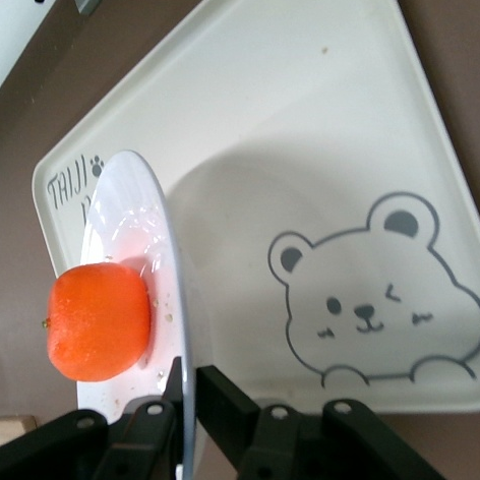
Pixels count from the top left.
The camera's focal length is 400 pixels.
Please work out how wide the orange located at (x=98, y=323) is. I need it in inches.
2.2in.
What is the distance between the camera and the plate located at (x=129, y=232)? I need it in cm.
22.4cm.
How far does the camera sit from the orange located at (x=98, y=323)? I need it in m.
0.203m.
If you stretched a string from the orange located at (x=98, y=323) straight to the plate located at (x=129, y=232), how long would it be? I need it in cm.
5.3cm.
